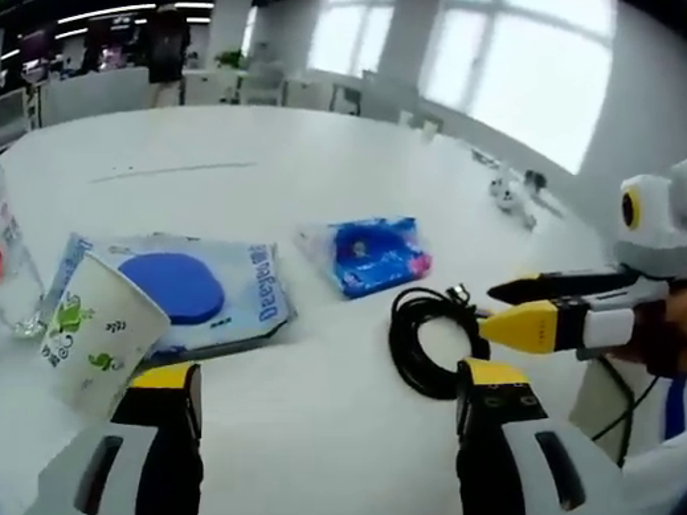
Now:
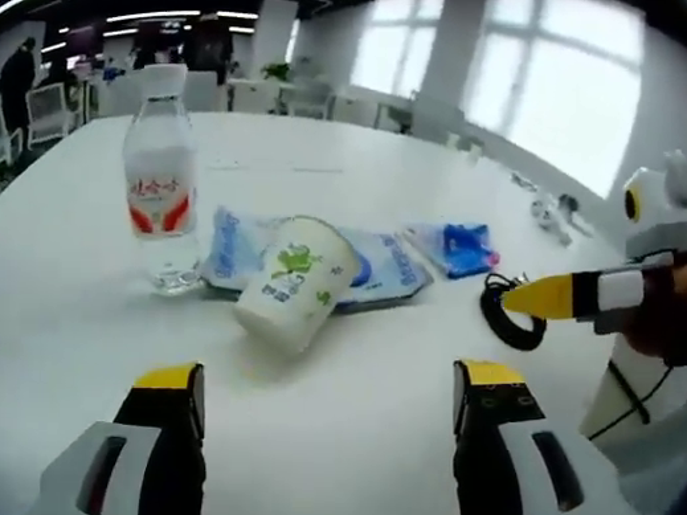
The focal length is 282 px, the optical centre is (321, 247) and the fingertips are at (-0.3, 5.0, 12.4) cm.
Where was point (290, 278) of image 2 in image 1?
[60, 339]
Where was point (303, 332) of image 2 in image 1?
[87, 400]
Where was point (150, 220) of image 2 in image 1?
out of view
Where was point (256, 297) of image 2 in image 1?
[40, 357]
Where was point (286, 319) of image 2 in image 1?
[63, 386]
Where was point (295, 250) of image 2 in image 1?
[70, 303]
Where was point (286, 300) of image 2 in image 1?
[57, 365]
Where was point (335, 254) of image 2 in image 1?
[114, 306]
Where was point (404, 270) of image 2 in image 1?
[265, 300]
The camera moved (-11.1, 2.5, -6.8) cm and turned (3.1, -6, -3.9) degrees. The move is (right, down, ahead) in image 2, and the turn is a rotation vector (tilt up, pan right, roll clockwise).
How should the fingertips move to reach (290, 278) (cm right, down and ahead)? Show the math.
In image 1: (60, 339)
Lens distortion: too large to triangulate
Depth by eye: about 17.4 cm
Right of the camera = (x - centre x) * depth / focal length = (290 - 321) * 17.4 / 282 = -1.9 cm
Down from the camera = (y - centre y) * depth / focal length = (278 - 247) * 17.4 / 282 = 1.9 cm
From the fingertips = (right, down, depth) - fingertips = (-1.9, 1.9, 17.4) - (-0.3, 5.0, 12.4) = (-1.6, -3.1, 5.0) cm
Would closing now pinch that exact spot? no
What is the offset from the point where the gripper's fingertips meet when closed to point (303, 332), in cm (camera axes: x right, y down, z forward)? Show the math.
In image 1: (87, 400)
Lens distortion: too large to triangulate
Depth by eye: about 17.1 cm
Right of the camera: about -1.1 cm
Down from the camera: about 5.4 cm
From the fingertips = (right, down, depth) - fingertips = (-1.1, 5.4, 17.1) - (-0.3, 5.0, 12.4) = (-0.8, 0.4, 4.7) cm
Would closing now pinch that exact spot? no
